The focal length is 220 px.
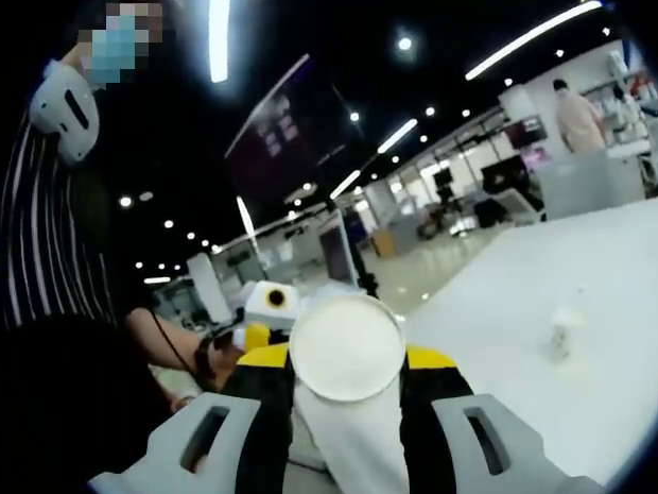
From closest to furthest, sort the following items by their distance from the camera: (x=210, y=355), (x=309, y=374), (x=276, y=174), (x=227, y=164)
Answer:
(x=309, y=374)
(x=210, y=355)
(x=276, y=174)
(x=227, y=164)

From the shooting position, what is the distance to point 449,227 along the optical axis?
4.815m

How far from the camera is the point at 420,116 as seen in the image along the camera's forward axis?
3.704m

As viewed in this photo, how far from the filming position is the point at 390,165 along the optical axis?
18.012 feet

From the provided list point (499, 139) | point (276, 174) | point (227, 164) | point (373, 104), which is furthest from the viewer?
point (499, 139)

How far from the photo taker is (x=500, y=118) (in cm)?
345.3

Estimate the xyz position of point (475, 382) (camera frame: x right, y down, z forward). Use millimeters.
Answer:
(248, 236, 274)

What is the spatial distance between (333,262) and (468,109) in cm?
533.6

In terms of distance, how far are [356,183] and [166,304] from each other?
628.0cm

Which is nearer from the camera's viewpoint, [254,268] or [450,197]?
[450,197]

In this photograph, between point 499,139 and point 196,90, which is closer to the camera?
point 196,90

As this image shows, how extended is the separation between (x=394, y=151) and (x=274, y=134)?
5461mm

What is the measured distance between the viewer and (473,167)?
4.412 meters

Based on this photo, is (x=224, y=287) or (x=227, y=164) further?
(x=224, y=287)

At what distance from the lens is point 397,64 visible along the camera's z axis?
2.308m

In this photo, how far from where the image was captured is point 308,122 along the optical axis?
22.24 inches

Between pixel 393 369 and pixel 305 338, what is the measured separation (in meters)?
0.041

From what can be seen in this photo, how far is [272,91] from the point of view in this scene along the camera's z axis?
592mm

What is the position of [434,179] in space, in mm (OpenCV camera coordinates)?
(2344, -1536, 4500)

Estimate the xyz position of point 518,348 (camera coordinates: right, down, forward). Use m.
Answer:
(0.347, 0.191, 0.274)

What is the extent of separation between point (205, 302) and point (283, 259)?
2.493 meters

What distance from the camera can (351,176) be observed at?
5721 mm

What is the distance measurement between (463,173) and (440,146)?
913 mm
